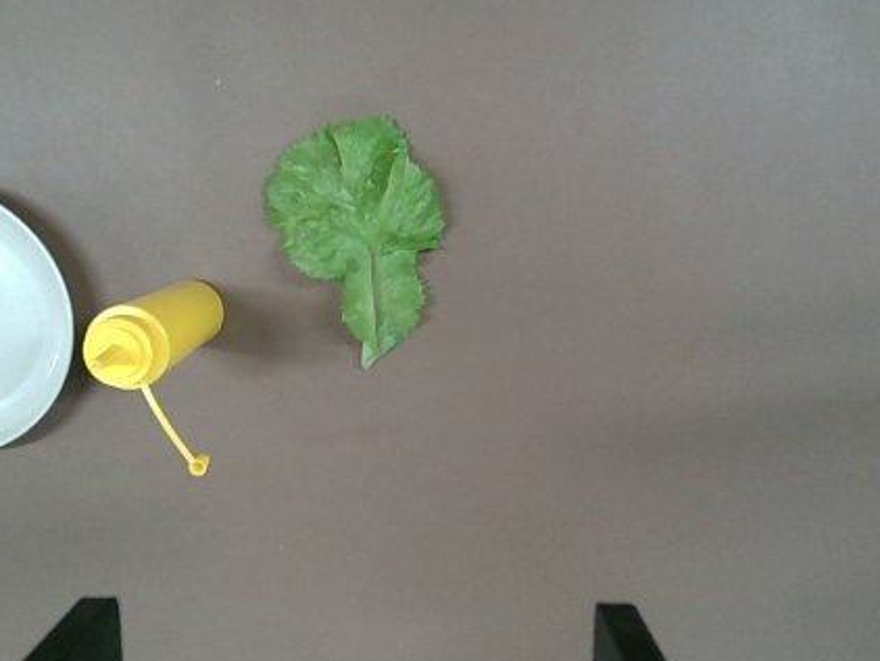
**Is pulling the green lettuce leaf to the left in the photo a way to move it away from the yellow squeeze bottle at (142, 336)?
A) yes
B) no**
B

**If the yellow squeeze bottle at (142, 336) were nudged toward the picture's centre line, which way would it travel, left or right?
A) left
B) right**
B

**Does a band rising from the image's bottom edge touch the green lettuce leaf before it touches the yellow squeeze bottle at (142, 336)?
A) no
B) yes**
A

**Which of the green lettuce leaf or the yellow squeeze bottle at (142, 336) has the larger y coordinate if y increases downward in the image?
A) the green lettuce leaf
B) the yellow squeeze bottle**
B

